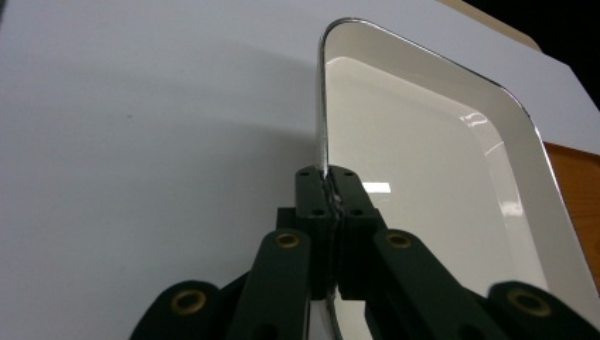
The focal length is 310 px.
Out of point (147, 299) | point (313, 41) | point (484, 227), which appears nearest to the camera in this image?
point (147, 299)

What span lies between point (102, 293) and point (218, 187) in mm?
65

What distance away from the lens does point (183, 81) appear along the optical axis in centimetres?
17.4

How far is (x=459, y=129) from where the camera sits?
0.182 metres

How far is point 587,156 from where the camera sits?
0.415m

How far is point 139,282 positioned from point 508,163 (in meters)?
0.203

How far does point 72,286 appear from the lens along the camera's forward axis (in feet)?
0.369

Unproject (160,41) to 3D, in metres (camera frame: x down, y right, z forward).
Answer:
(-0.075, -0.082, 0.179)

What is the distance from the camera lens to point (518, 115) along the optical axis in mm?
184

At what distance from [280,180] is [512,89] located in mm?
410

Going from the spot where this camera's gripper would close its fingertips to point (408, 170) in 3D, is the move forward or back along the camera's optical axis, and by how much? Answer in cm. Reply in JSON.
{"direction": "forward", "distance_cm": 4.6}

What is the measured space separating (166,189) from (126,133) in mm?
34

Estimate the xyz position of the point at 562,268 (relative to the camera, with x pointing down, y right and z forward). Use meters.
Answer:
(0.052, 0.139, 0.161)

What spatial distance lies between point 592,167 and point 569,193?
0.118 m

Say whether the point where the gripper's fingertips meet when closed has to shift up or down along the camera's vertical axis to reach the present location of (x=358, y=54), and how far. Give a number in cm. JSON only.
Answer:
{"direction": "up", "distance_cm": 7.0}

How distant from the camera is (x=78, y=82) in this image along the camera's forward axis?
148 millimetres

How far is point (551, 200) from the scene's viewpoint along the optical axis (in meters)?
0.168

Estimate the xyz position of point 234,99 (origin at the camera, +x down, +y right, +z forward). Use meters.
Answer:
(-0.042, -0.040, 0.185)

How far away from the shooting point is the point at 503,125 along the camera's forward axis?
0.187 m

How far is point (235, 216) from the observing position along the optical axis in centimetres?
15.3

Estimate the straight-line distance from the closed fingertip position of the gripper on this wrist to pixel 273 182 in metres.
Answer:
0.064

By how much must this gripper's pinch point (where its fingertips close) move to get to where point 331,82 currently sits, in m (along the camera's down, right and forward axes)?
(-0.052, 0.007, 0.043)

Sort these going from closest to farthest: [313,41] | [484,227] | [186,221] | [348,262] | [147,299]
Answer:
[348,262], [147,299], [186,221], [484,227], [313,41]

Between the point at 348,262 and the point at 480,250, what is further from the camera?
the point at 480,250

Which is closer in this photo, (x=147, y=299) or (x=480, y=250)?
(x=147, y=299)

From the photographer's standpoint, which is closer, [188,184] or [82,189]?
[82,189]

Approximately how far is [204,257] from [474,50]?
1.469 feet
